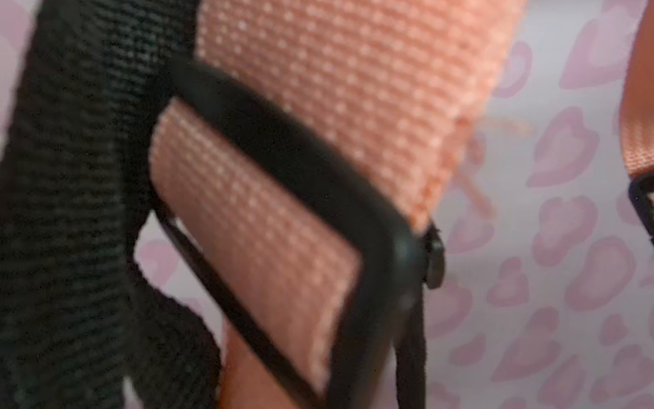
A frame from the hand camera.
- pixel (178, 46) depth (from camera): 7cm
- distance camera to pixel (583, 190): 51cm
- depth at pixel (299, 75): 6cm
- pixel (391, 120) distance from viewpoint: 6cm
